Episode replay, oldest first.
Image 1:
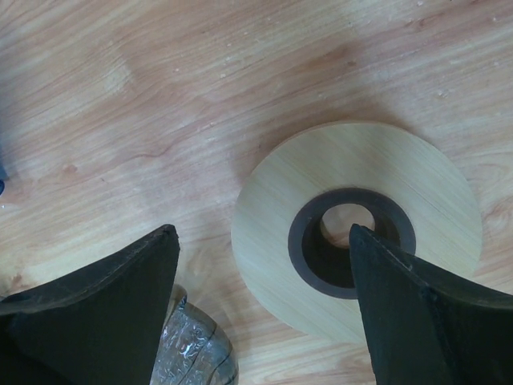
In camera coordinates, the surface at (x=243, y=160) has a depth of 19.0 cm.
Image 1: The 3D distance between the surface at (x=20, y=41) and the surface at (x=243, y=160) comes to 13.9 cm.
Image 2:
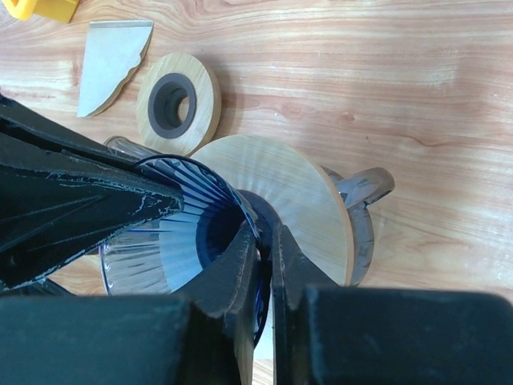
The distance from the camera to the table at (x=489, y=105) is 21.2 cm.
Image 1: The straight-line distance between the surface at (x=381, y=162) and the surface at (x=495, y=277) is 9.9 cm.
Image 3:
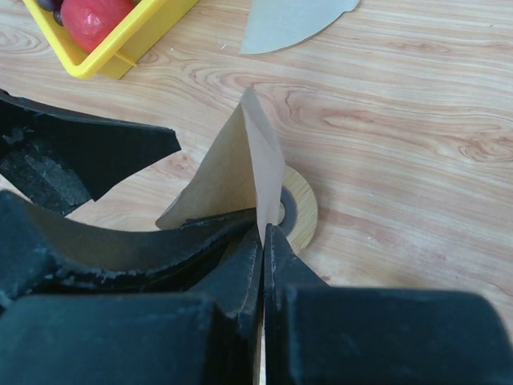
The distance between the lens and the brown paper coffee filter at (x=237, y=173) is 13.6 cm.
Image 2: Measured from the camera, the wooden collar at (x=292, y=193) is 17.0 cm away.
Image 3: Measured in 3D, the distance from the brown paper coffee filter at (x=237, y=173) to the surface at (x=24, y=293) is 9.0 cm.
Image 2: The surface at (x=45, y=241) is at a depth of 14.8 cm.
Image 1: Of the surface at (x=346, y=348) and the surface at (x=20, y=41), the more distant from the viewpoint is the surface at (x=346, y=348).
